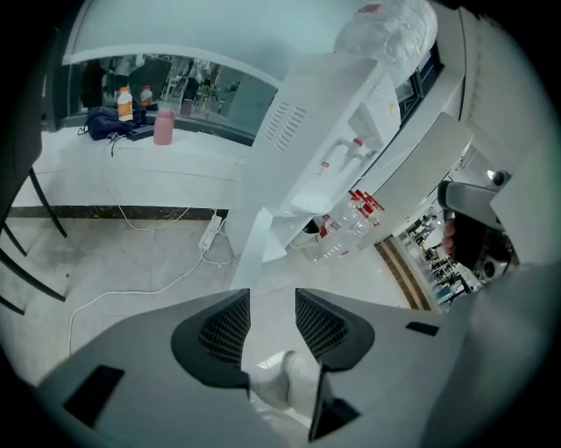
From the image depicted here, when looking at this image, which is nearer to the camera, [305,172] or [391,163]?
[305,172]

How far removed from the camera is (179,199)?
1.716 ft

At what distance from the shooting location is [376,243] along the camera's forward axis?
176.9 cm

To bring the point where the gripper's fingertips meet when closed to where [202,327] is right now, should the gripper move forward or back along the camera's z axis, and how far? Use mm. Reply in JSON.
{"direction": "back", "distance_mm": 58}

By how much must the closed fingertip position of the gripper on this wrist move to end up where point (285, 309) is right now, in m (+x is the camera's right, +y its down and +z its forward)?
(0.019, 0.374, 0.488)

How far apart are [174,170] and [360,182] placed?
1.714 m

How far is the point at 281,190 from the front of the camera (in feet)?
1.100

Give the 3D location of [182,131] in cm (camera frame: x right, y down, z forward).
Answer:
(-48.5, -46.6, 49.3)

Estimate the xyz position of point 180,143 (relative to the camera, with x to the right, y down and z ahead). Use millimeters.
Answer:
(-412, -335, 422)

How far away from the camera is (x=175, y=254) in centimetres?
50.5

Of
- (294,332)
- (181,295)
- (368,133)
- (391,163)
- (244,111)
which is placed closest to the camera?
(368,133)

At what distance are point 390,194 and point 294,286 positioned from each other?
1.346m

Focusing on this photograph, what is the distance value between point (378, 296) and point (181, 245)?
5.348 feet

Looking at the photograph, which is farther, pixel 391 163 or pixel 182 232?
pixel 391 163

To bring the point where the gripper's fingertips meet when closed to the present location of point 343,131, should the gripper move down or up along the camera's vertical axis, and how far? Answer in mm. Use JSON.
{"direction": "up", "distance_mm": 272}

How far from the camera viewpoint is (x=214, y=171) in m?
0.508

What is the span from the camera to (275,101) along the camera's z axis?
0.322 m

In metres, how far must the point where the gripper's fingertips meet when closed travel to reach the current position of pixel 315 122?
0.309

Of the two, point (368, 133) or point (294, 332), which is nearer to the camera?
point (368, 133)

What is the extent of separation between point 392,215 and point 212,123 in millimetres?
1742

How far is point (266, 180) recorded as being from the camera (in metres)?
0.385

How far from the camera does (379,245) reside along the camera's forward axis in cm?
173.0

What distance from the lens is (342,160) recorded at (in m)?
0.350

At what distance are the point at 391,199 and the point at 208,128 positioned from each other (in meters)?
1.672

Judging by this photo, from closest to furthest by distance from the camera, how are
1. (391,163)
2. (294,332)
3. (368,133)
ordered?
(368,133), (294,332), (391,163)

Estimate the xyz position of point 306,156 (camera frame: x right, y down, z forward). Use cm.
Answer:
(5.8, -14.9, 26.7)

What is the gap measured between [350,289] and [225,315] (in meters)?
1.125
